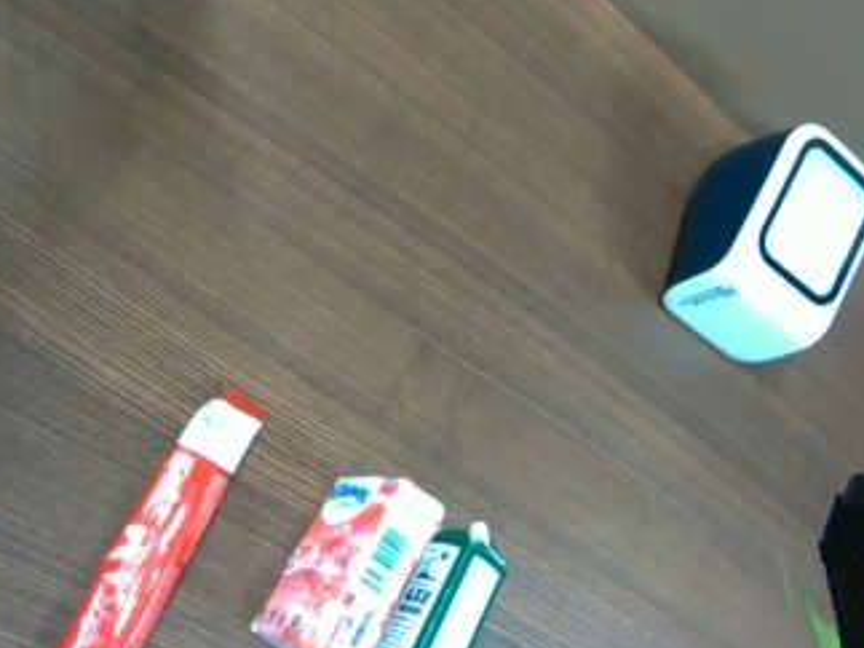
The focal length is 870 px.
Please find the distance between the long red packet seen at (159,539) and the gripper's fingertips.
Close to 26.9cm.
